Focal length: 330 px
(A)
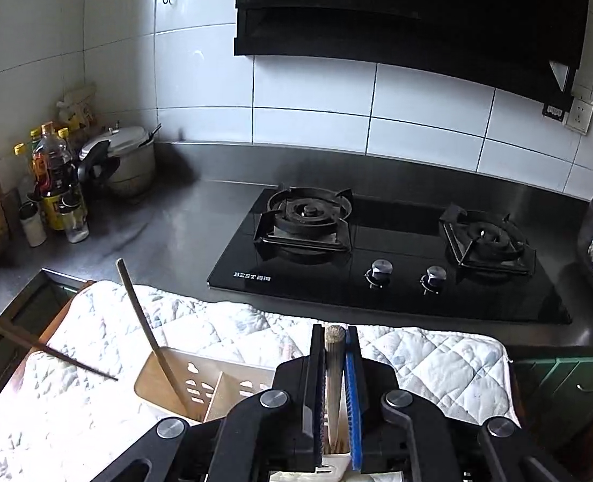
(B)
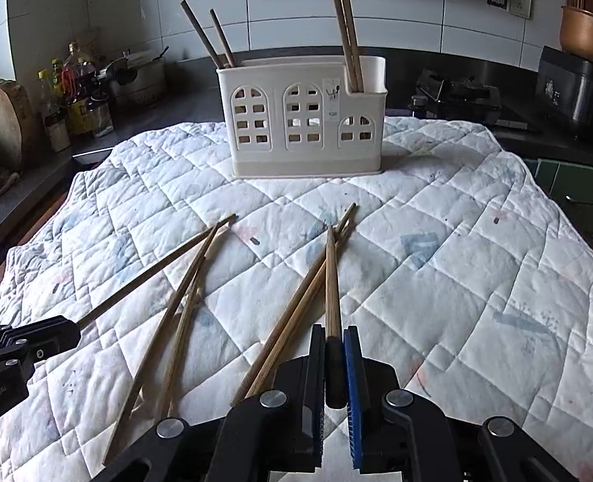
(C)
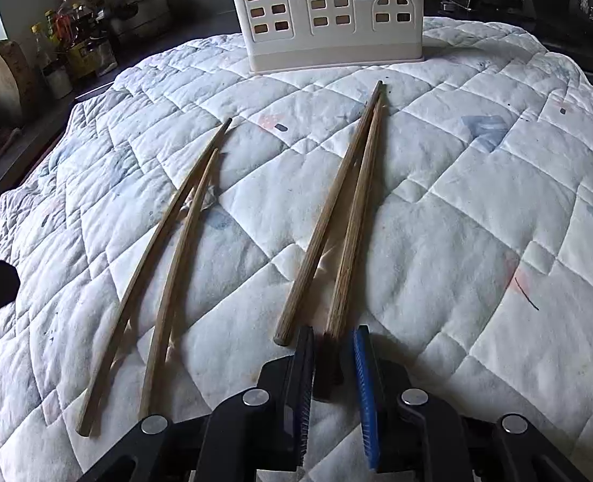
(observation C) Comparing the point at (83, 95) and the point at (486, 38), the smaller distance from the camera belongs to the point at (486, 38).
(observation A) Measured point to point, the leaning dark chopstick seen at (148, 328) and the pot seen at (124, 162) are 72 centimeters apart.
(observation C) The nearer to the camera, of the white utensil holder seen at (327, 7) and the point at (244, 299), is the point at (244, 299).
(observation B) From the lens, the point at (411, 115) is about 68 centimeters away.
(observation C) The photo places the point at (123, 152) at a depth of 27 centimeters.
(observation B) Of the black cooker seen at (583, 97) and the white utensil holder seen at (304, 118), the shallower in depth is the white utensil holder.
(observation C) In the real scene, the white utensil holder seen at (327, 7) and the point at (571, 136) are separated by 25 centimeters, point to point.
